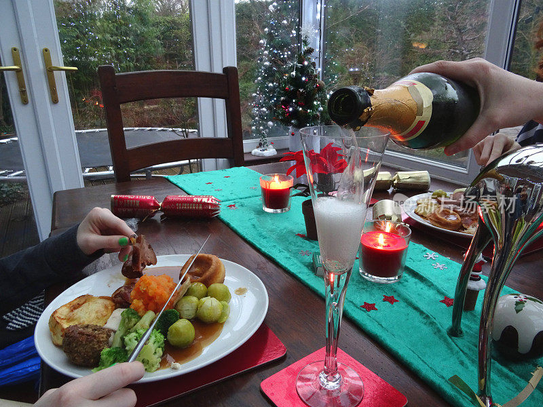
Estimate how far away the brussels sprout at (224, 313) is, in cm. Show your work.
Endpoints: (225, 301), (222, 323)
Real size ≈ 3.4 cm
Size in pixels = √((225 - 222)² + (323 - 301)²) = 22 px
Focal length ≈ 370 px
Distance = focal length · real size / size in pixels = 370 · 3.4 / 22 = 57.2 cm
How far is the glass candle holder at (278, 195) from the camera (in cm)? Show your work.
Endpoints: (276, 173), (276, 213)
Real size ≈ 11.2 cm
Size in pixels = 213 - 173 = 40 px
Distance = focal length · real size / size in pixels = 370 · 11.2 / 40 = 103.6 cm
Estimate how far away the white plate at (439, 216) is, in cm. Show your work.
Endpoints: (403, 203), (477, 224)
Real size ≈ 20.2 cm
Size in pixels = √((477 - 403)² + (224 - 203)²) = 77 px
Distance = focal length · real size / size in pixels = 370 · 20.2 / 77 = 97.1 cm
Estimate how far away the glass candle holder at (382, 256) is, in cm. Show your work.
Endpoints: (385, 220), (386, 283)
Real size ≈ 11.8 cm
Size in pixels = √((386 - 385)² + (283 - 220)²) = 63 px
Distance = focal length · real size / size in pixels = 370 · 11.8 / 63 = 69.3 cm
